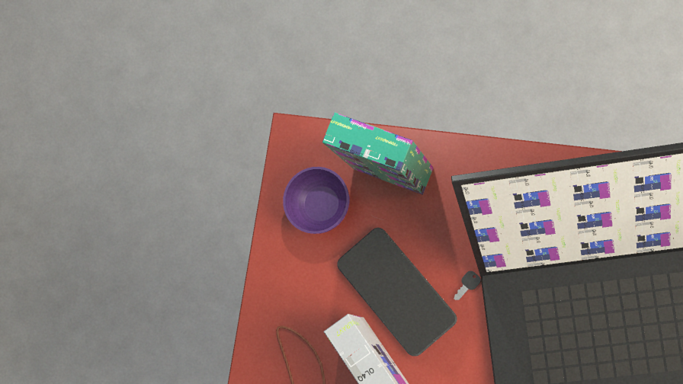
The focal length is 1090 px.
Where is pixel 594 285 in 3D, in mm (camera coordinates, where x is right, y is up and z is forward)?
(298, -110, 1279)

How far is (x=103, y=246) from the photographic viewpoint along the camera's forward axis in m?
2.333

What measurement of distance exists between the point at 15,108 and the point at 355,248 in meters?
1.337

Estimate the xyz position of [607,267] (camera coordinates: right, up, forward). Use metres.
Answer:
(0.313, -0.089, 1.280)

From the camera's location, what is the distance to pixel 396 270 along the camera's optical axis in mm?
1339

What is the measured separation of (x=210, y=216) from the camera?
7.513 feet

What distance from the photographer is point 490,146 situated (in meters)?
1.345

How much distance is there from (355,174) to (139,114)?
43.11 inches

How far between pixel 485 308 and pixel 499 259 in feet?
0.226

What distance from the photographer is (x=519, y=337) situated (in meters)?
1.289

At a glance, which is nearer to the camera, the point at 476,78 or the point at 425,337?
the point at 425,337

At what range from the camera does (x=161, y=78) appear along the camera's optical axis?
236.5 cm

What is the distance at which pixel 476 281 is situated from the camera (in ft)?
4.331

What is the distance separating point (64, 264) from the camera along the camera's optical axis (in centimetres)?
234.6

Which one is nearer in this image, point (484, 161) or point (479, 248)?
point (479, 248)

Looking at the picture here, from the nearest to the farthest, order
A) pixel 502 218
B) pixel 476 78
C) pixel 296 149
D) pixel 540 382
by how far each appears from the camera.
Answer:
1. pixel 502 218
2. pixel 540 382
3. pixel 296 149
4. pixel 476 78

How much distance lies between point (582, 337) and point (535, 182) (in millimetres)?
241
